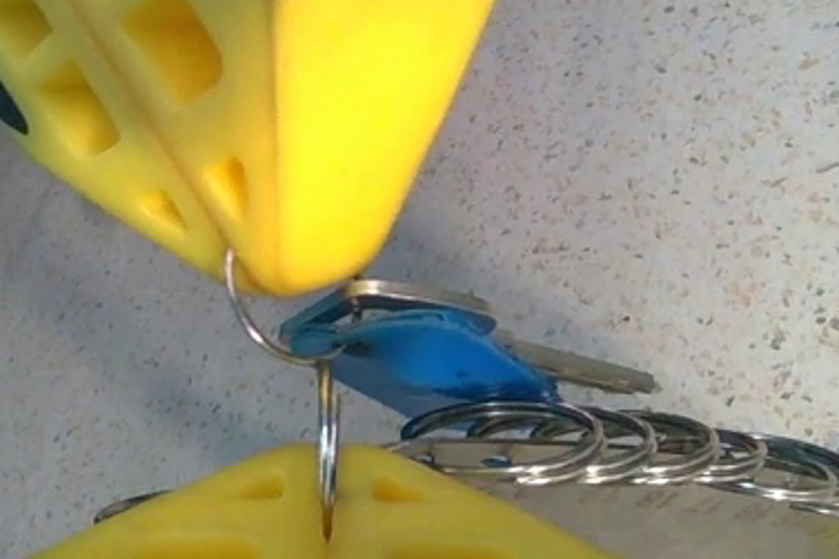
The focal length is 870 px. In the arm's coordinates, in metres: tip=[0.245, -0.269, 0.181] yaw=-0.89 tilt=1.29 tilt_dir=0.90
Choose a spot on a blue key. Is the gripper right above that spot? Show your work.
Blue key: pixel (390, 355)
Where the gripper would land: below the image
Gap right in the image: about 0.009 m
Gap up in the image: about 0.014 m
Image right, in the arm's axes = (cos(yaw), sin(yaw)) = (cos(-0.89), sin(-0.89)) = (0.629, -0.777)
Image up, in the arm's axes = (-sin(yaw), cos(yaw)) = (0.777, 0.629)
Move = gap right * image right + gap up * image up = 0.009 * (0.629, -0.777) + 0.014 * (0.777, 0.629) = (0.017, 0.002) m
Target = tip + move = (0.245, -0.269) + (0.017, 0.002) = (0.262, -0.267) m
Length of the move = sqrt(0.017^2 + 0.002^2) = 0.017 m
Lined up (within 0.02 m)? 0.017 < 0.02, so yes
